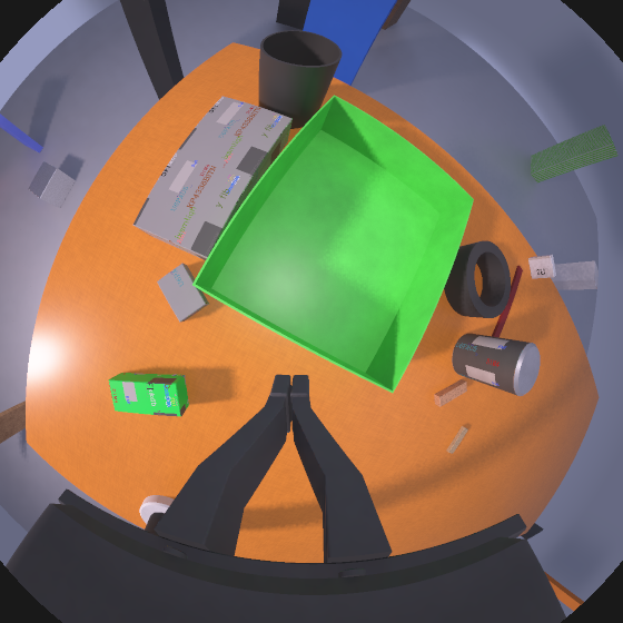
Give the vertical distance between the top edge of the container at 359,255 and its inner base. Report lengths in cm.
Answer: Approx. 6.8cm.
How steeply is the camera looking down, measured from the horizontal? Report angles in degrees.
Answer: Approx. 78°.
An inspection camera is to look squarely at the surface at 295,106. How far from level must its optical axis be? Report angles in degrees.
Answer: Approx. 1°.
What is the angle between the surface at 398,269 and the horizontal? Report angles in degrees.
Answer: Approx. 0°.
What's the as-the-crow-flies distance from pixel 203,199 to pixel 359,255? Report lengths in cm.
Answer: Approx. 18.4cm.
